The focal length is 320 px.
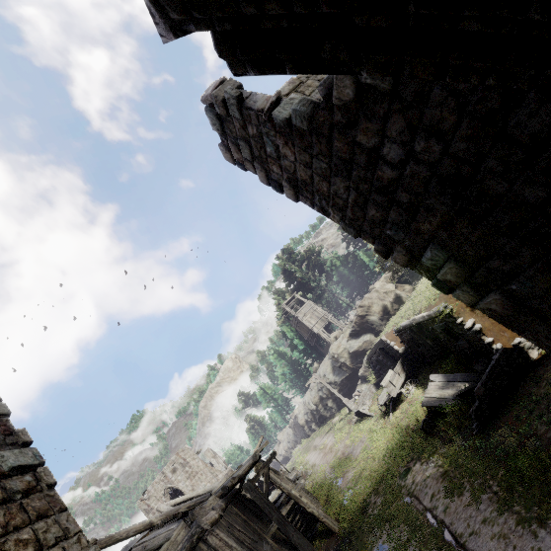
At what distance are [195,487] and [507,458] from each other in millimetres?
28525

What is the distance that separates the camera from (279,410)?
215ft

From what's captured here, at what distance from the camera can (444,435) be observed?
461 inches

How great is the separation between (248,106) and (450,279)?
4.88m

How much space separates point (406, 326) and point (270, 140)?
14111mm

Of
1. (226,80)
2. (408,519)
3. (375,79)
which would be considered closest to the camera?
(375,79)

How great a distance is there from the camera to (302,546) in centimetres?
977

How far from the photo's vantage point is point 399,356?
21971 millimetres

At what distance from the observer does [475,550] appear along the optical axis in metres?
7.05

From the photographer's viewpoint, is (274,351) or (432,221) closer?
(432,221)

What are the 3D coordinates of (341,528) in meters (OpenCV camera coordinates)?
(2.85, 10.86, 13.45)

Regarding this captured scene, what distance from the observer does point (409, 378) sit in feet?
66.2

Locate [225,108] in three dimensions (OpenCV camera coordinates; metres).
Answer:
(-0.97, -3.31, 6.28)

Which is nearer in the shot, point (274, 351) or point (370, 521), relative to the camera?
point (370, 521)

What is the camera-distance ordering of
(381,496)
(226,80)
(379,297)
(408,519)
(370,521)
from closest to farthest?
(226,80)
(408,519)
(370,521)
(381,496)
(379,297)

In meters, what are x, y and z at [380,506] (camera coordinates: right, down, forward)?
(3.99, 8.68, 11.80)

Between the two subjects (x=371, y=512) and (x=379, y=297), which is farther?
(x=379, y=297)

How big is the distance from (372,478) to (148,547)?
9.62 m

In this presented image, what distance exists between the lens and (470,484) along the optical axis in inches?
337

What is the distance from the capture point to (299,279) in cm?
4959

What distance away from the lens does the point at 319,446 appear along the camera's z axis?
29.8 m

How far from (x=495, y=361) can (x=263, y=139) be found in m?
10.2

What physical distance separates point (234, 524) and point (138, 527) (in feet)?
15.2
